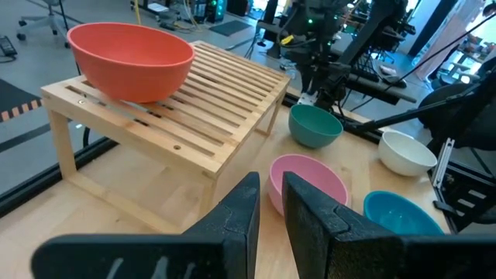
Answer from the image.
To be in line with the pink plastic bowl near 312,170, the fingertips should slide 11.6 cm right.
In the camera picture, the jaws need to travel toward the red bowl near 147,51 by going up.
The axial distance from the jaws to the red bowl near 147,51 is 31.2 cm.
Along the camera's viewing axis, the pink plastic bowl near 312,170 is 51.1 cm out.
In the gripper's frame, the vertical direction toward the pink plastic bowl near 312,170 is down.
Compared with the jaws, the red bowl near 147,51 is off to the left.
